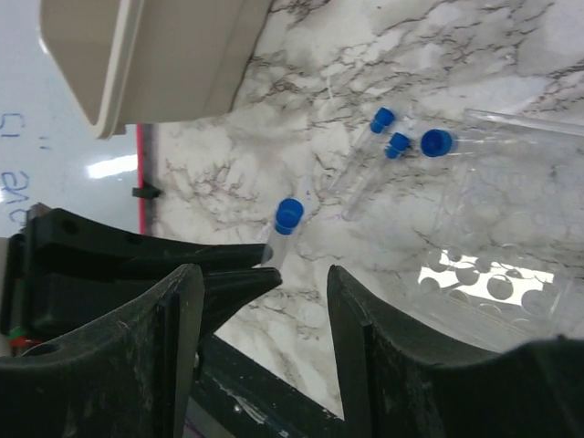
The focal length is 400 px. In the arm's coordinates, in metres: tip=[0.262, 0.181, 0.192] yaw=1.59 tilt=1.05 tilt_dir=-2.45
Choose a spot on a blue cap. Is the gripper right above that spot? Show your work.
Blue cap: pixel (290, 210)
Where the gripper would land: (462, 225)
Gap right in the picture ≈ -0.026 m
Gap up in the picture ≈ 0.018 m
Picture right, in the arm's axes = (cos(yaw), sin(yaw)) = (cos(1.59), sin(1.59)) = (-0.019, 1.000)
Picture up, in the arm's axes = (-sin(yaw), cos(yaw)) = (-1.000, -0.019)
Move = gap right · picture right + gap up · picture up = -0.026 · (-0.019, 1.000) + 0.018 · (-1.000, -0.019) = (-0.018, -0.026) m
New position = tip + move = (0.262, 0.181) + (-0.018, -0.026) = (0.244, 0.155) m
Length of the move = √((-0.018)² + (-0.026)²) = 0.032 m
Lined up (within 0.02 m)? 0.032 ≥ 0.02, so no
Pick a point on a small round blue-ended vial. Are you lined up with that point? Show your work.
Small round blue-ended vial: pixel (384, 118)
Where the gripper would land: (462, 225)
Gap right in the picture ≈ -0.056 m
Gap up in the picture ≈ 0.076 m
Picture right, in the arm's axes = (cos(yaw), sin(yaw)) = (cos(1.59), sin(1.59)) = (-0.019, 1.000)
Picture up, in the arm's axes = (-sin(yaw), cos(yaw)) = (-1.000, -0.019)
Move = gap right · picture right + gap up · picture up = -0.056 · (-0.019, 1.000) + 0.076 · (-1.000, -0.019) = (-0.075, -0.057) m
New position = tip + move = (0.262, 0.181) + (-0.075, -0.057) = (0.187, 0.124) m
Length of the move = √((-0.075)² + (-0.057)²) = 0.094 m
Lined up (within 0.02 m)? 0.094 ≥ 0.02, so no
